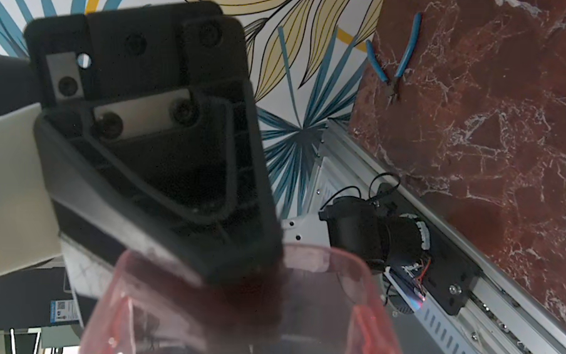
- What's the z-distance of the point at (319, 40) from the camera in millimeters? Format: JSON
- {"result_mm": 764}
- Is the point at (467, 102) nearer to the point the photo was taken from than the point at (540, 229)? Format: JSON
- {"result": false}
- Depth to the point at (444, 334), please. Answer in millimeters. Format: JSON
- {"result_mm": 556}
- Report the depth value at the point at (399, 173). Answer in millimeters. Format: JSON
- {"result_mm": 651}
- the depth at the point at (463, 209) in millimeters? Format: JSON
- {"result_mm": 545}
